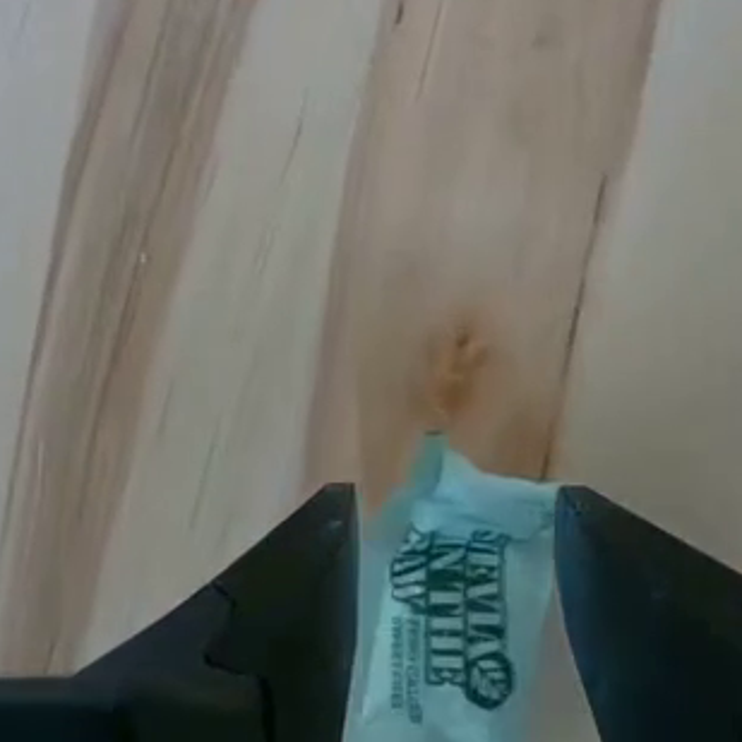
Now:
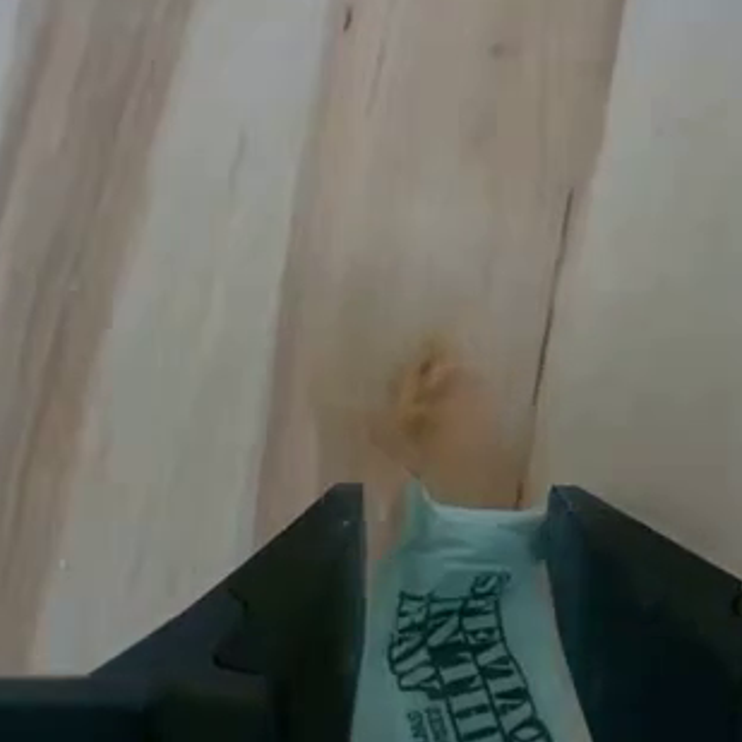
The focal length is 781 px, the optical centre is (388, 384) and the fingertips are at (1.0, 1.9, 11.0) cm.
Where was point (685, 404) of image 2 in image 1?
[706, 386]
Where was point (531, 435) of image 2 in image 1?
[559, 407]
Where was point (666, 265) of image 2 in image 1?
[692, 253]
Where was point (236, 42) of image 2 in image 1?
[295, 34]
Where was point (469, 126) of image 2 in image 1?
[509, 114]
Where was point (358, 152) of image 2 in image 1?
[406, 137]
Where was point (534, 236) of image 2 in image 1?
[568, 219]
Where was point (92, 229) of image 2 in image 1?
[160, 205]
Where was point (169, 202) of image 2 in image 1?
[230, 182]
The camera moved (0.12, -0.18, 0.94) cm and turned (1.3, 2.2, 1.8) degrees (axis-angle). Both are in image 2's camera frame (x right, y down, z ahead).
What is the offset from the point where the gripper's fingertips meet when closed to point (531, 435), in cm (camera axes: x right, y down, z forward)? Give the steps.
In image 1: (559, 407)
Lens distortion: small
Without the rotation = (559, 407) rotated by (-1.3, -2.2, -1.8) degrees = (529, 420)
Disparity in y = 420 - 435 = -15 px
Pixels from centre = 420 - 384 = 36 px
Depth = (focal length * move down - pixels from centre * move ahead) / disparity = (781 * (-0.18) - 36 * 0.94) / (-15) = (-140.58 - 33.84) / (-15) = -174.42 / (-15) = 11.6 cm
Right of the camera = (x - centre x) * depth / focal length = (531 - 388) * 11.6 / 781 = 2.1 cm
Down from the camera = (y - centre y) * depth / focal length = (435 - 384) * 11.6 / 781 = 0.8 cm
Offset = (right, down, depth) - fingertips = (2.1, 0.8, 11.6) - (1.0, 1.9, 11.0) = (1.1, -1.1, 0.6) cm
Between the fingers? maybe
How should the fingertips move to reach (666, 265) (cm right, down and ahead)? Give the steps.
In image 1: (692, 253)
Lens distortion: small
Without the rotation = (692, 253) rotated by (-1.3, -2.2, -1.8) degrees = (653, 264)
Disparity in x = 653 - 666 = -13 px
Pixels from centre = 653 - 388 = 265 px
Depth = (focal length * move right - pixels from centre * move ahead) / disparity = (781 * 0.12 - 265 * 0.94) / (-13) = (93.72 - 249.1) / (-13) = -155.38 / (-13) = 12.0 cm
Right of the camera = (x - centre x) * depth / focal length = (666 - 388) * 12.0 / 781 = 4.3 cm
Down from the camera = (y - centre y) * depth / focal length = (265 - 384) * 12.0 / 781 = -1.8 cm
Offset = (right, down, depth) - fingertips = (4.3, -1.8, 12.0) - (1.0, 1.9, 11.0) = (3.3, -3.7, 1.0) cm
Between the fingers? no
